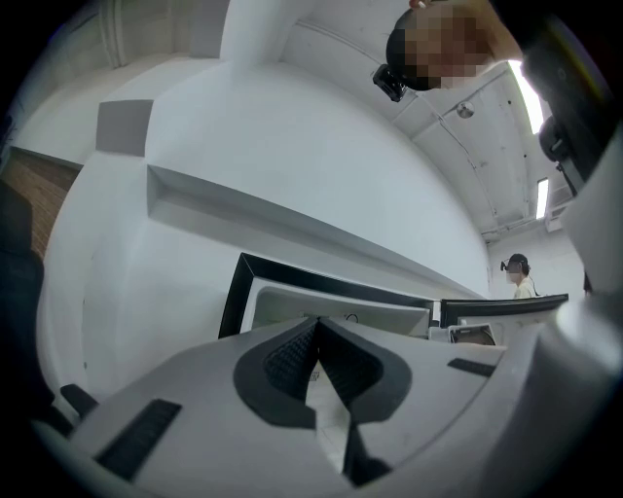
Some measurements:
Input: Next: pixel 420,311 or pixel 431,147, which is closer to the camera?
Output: pixel 420,311
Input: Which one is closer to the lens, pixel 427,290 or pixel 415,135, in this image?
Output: pixel 427,290
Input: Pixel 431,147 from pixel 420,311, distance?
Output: 216.8 centimeters
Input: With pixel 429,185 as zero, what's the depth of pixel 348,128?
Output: -39.2 centimeters
